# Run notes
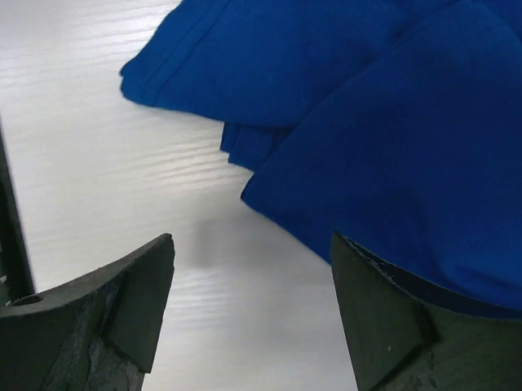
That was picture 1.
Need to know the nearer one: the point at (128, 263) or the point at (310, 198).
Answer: point at (128, 263)
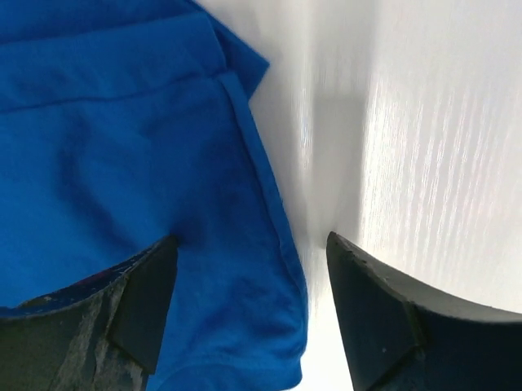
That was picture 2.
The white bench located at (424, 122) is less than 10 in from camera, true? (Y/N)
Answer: Y
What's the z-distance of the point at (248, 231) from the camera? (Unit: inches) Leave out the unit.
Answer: 5.6
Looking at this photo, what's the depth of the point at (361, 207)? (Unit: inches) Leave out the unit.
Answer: 5.6
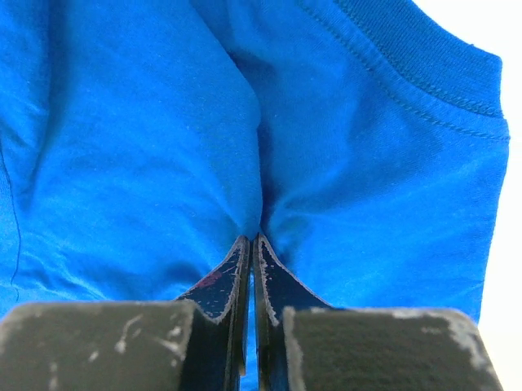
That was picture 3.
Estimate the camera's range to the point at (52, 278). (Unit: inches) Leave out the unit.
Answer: 7.8
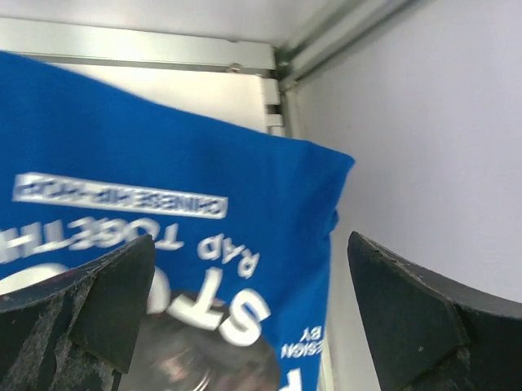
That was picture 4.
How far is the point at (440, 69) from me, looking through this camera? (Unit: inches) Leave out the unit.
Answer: 6.6
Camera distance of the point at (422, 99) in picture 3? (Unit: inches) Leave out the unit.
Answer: 4.5
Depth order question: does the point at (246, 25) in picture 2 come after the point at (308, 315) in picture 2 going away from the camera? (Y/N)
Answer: N
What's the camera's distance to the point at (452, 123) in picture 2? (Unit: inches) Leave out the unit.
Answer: 5.0
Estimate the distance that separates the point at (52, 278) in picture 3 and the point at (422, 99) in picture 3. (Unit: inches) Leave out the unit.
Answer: 8.8
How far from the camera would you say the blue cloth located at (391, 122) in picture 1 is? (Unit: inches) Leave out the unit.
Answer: 5.9
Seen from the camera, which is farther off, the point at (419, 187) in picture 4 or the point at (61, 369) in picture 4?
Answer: point at (419, 187) in picture 4
